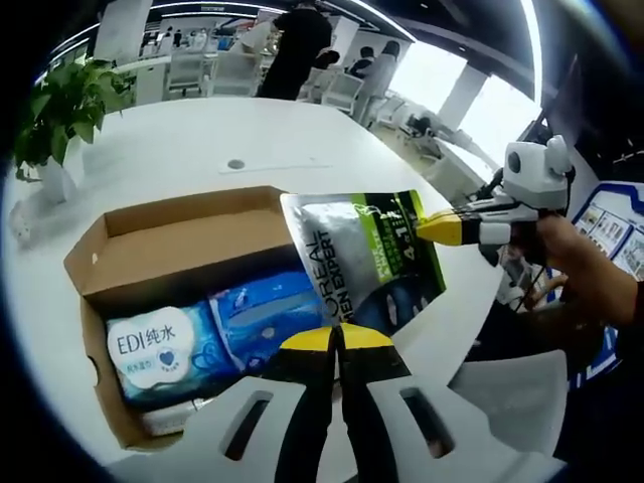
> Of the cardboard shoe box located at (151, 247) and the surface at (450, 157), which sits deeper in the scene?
surface at (450, 157)
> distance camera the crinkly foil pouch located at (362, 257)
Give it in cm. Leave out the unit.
15.3
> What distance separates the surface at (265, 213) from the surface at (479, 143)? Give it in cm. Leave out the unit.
470.6
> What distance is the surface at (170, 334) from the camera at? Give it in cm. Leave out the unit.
13.8
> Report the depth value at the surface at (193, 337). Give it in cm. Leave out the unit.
14.9
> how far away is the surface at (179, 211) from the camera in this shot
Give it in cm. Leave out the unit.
26.5
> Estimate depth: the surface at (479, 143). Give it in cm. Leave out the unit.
331.5
